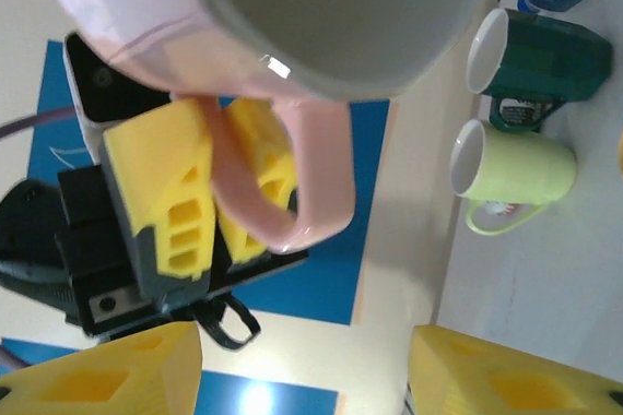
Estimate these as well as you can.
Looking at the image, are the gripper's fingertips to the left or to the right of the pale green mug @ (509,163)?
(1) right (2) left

(2)

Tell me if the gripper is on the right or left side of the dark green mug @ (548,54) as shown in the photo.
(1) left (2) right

(1)

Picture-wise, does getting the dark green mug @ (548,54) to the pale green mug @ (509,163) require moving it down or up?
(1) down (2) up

(1)

